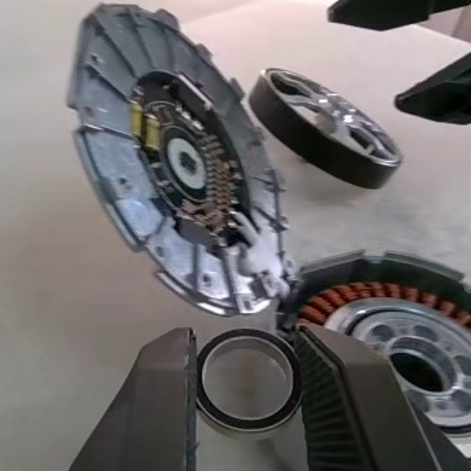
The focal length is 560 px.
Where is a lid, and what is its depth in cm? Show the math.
Pixel: (170, 145)
Opposite edges: (110, 4), (241, 314)
Span in pixels = √((241 − 110)² + (314 − 4)²) = 337 px
Physical span ≈ 8.7 cm
Depth = focal length × physical span ÷ span in pixels = 560 × 8.7 ÷ 337 = 14.5 cm
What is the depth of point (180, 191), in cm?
15.1
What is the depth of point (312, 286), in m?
0.19
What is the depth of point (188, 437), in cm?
6.7
